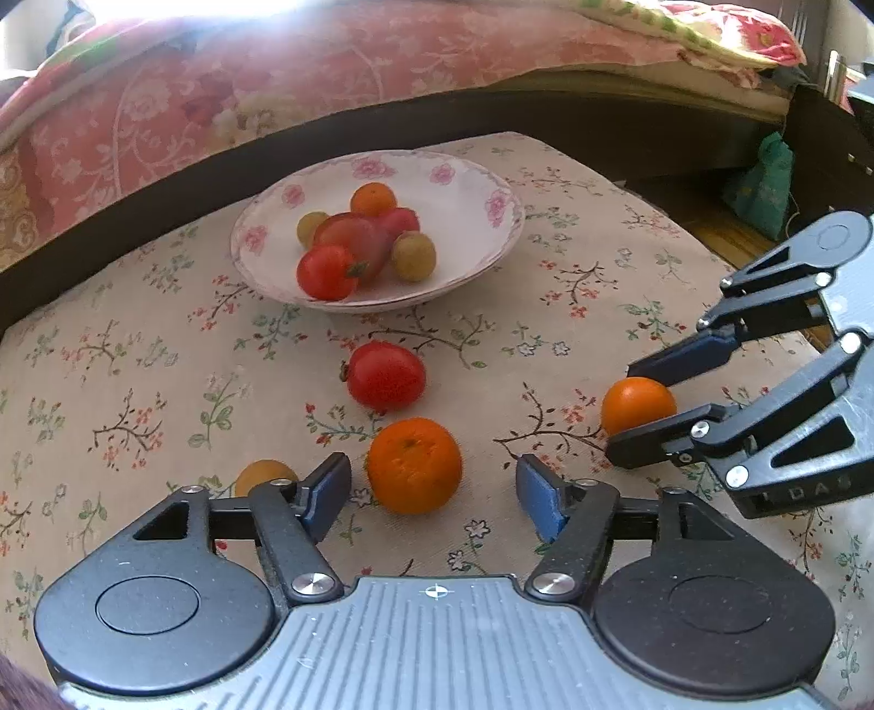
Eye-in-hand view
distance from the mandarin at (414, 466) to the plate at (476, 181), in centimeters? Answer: 21.7cm
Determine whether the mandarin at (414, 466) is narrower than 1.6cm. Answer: Nope
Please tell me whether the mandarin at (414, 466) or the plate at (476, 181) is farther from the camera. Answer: The plate
